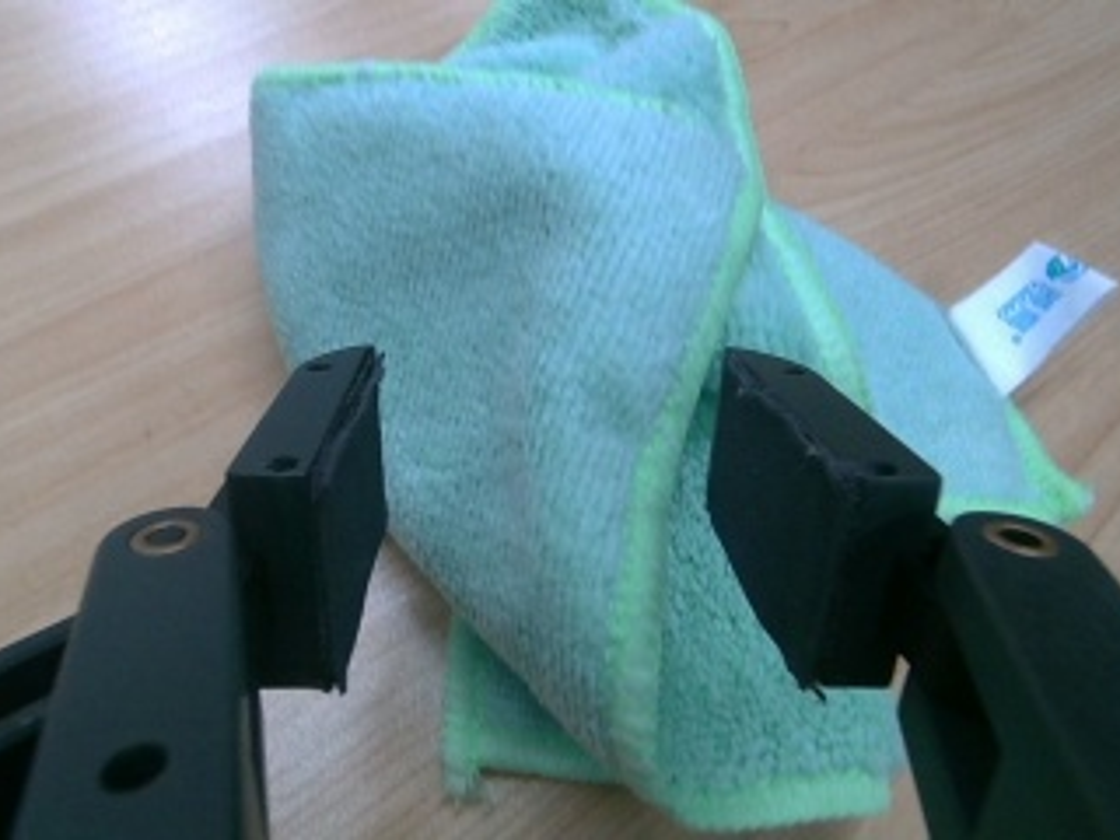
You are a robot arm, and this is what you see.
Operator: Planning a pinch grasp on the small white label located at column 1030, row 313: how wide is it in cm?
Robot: 2.0
